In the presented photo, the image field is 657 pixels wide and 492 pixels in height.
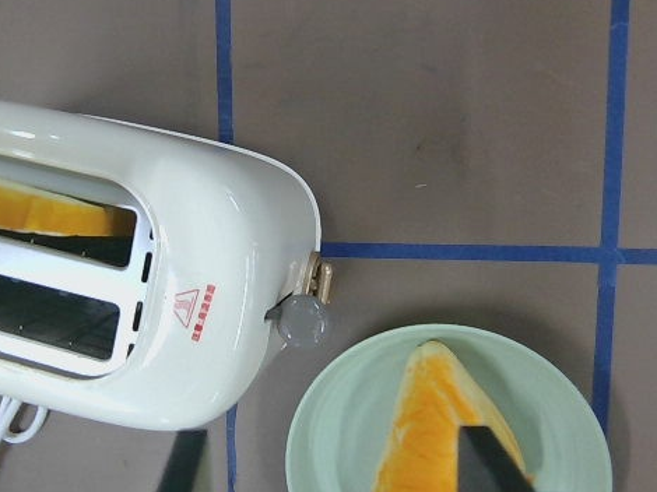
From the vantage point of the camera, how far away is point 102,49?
420 millimetres

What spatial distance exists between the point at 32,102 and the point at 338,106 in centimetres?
21.3

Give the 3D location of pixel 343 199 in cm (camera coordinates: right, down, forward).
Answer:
(0.9, -3.0, 41.7)

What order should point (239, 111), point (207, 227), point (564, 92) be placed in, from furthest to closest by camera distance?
point (239, 111), point (564, 92), point (207, 227)

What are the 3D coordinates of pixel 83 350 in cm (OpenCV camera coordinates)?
(-10.9, 4.7, 28.4)

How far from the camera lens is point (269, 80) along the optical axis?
410 mm

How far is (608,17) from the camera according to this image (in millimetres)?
380

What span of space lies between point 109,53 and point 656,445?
43.1 centimetres

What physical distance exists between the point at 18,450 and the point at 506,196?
399 millimetres

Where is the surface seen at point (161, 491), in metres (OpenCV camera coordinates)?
(-0.032, 0.047, 0.124)

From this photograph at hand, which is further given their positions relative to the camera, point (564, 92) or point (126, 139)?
point (564, 92)

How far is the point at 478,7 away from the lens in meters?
0.388

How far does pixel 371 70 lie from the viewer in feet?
1.318

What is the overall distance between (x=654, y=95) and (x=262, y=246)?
261 mm

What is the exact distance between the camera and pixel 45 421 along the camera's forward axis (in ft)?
1.559

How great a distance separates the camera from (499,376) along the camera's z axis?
0.418 m

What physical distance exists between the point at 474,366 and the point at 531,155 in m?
0.136

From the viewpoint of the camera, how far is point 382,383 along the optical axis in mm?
431

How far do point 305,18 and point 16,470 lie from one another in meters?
0.395

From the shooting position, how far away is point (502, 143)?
0.399 meters

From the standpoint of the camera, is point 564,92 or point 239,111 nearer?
point 564,92

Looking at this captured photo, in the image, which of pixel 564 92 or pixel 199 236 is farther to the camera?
pixel 564 92

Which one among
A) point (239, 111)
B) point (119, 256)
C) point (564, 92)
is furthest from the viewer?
point (239, 111)
